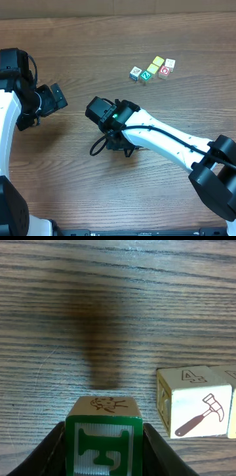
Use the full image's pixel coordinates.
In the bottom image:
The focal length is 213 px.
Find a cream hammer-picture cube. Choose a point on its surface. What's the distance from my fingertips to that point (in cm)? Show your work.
Where the fingertips would meet: pixel (103, 435), depth ≈ 9.5 cm
Cream hammer-picture cube: pixel (194, 412), depth ≈ 10.6 cm
Ahead = object depth − fingertip depth = 10.6 − 9.5 = 1.1 cm
Right of the fingertips ≈ 4.6 cm
Down from the fingertips ≈ -0.7 cm
Distance = √(ahead² + right² + down²) = √(1.1² + 4.6² + (-0.7)²) = 4.8 cm
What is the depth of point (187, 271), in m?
0.12
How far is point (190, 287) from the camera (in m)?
0.12
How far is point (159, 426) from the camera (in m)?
0.14
